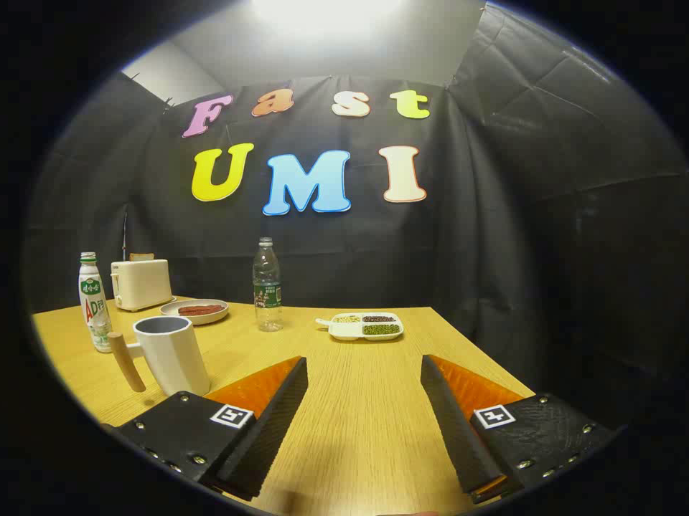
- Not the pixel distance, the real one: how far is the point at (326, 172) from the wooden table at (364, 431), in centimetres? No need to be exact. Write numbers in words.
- Ninety centimetres.
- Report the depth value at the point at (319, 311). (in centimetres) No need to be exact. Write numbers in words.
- Sixty-nine centimetres.
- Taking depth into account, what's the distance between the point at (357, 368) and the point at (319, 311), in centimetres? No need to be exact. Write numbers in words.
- Thirty-eight centimetres.
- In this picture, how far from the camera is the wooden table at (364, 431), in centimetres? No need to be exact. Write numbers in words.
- Seventeen centimetres.
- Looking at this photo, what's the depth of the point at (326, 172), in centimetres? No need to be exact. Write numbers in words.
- Eighty-six centimetres.
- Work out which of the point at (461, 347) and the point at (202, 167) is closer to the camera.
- The point at (461, 347).
